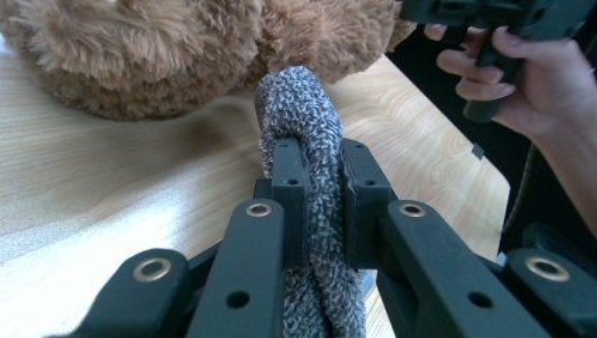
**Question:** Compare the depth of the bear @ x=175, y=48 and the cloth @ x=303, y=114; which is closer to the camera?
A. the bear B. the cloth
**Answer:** B

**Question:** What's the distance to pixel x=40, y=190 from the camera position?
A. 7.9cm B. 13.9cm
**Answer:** B

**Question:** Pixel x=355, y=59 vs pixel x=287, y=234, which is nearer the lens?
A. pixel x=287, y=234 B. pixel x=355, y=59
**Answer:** A

